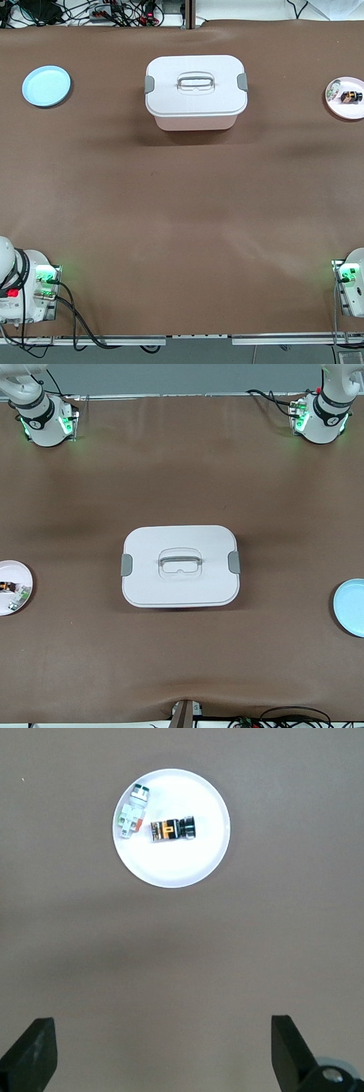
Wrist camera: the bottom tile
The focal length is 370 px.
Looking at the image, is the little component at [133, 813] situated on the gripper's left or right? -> left
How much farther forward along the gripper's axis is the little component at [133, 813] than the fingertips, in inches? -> 16.1
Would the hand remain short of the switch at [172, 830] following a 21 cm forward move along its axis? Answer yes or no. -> yes
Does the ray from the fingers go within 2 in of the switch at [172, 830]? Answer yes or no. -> no
